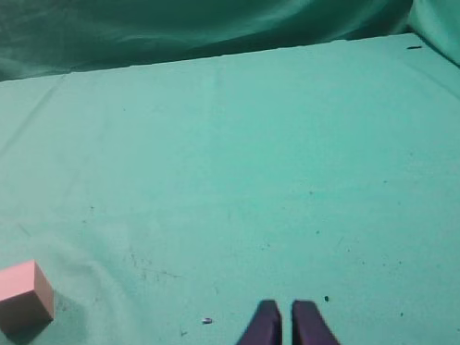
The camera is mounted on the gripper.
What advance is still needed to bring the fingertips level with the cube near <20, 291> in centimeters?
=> 13.3
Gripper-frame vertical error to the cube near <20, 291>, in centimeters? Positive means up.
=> -8.7
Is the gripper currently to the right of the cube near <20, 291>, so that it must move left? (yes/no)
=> yes
